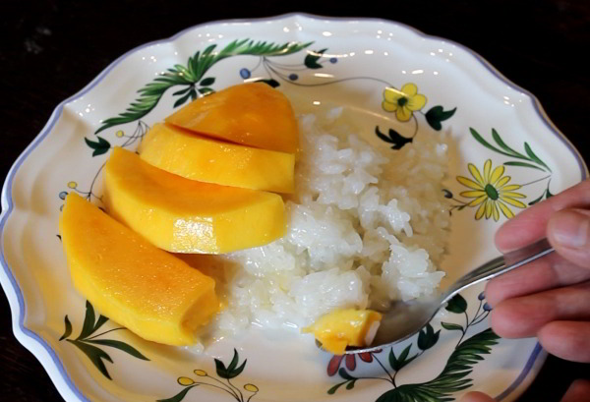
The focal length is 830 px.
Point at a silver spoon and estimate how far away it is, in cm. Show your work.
Position in the image: (428, 310)
Edges: (347, 353), (546, 241)
Size in the image = √((546 - 347)² + (353 - 241)²) = 228 px
Physical size ≈ 10.4 cm
Distance from the camera = focal length · physical size / size in the image = 830 · 10.4 / 228 = 37.9 cm
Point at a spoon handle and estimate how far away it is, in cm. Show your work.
Position in the image: (501, 265)
Edges: (444, 294), (549, 244)
Size in the image = √((549 - 444)² + (294 - 244)²) = 116 px
Physical size ≈ 4.9 cm
Distance from the camera = focal length · physical size / size in the image = 830 · 4.9 / 116 = 35.1 cm
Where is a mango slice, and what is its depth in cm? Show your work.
Position in the image: (188, 208)
Edges: (105, 187), (282, 234)
Size in the image = √((282 - 105)² + (234 - 187)²) = 183 px
Physical size ≈ 8.3 cm
Distance from the camera = focal length · physical size / size in the image = 830 · 8.3 / 183 = 37.6 cm
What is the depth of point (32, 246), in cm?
39.1
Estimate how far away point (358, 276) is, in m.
0.383
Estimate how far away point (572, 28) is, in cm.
53.7
